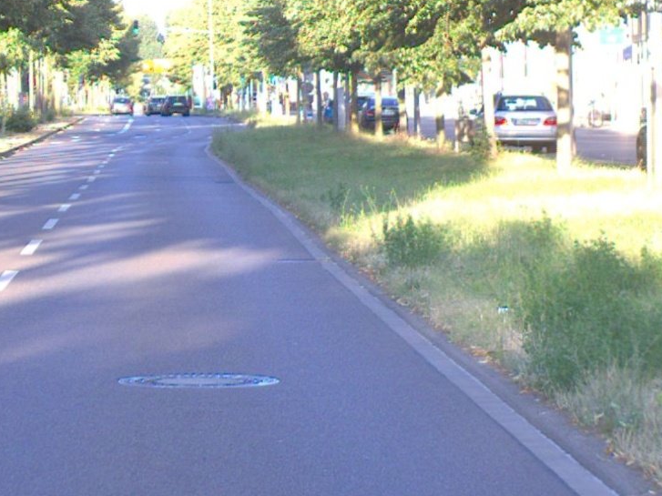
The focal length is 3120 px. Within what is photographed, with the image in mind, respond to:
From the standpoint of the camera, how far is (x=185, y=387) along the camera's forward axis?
16675 mm

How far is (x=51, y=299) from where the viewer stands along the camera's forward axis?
2447cm

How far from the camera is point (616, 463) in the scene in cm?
1287

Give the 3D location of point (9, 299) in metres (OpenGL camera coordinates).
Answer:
(-2.51, -0.40, -24.34)

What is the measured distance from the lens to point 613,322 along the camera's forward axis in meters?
18.1

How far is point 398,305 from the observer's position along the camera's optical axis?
78.1 feet

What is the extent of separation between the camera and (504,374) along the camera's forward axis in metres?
17.1

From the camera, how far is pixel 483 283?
23443 mm

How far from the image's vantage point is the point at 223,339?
20167 millimetres

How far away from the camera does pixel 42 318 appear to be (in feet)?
72.8

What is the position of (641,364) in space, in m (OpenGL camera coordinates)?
(1.47, -0.55, -14.86)
